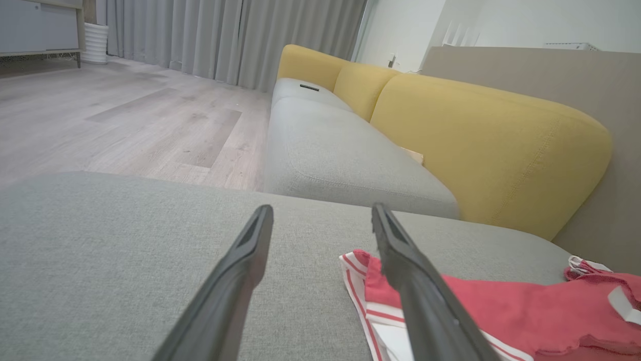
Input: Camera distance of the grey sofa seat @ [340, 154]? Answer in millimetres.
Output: 739 mm.
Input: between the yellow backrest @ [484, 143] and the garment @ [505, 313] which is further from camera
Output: The yellow backrest.
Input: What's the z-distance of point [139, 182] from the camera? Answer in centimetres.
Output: 36.1 cm.
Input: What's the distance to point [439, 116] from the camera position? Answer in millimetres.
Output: 1012 mm.
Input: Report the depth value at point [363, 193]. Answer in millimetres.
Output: 647 mm.
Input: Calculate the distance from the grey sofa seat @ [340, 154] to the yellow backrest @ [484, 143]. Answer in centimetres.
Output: 45.3 cm.
